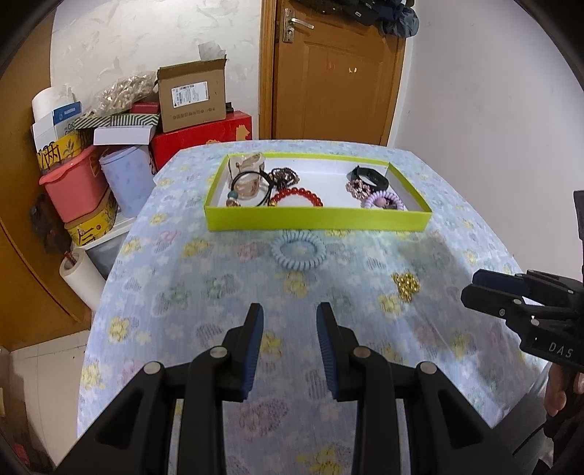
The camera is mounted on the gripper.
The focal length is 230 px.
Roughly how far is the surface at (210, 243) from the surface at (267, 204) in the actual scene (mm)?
87 millimeters.

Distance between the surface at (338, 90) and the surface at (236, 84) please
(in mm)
529 millimeters.

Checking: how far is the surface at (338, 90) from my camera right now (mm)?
929 millimeters.

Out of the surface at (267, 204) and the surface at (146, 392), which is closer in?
The surface at (146, 392).

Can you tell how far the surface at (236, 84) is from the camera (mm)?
759 millimeters.

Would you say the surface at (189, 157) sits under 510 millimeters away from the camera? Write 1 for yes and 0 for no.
1

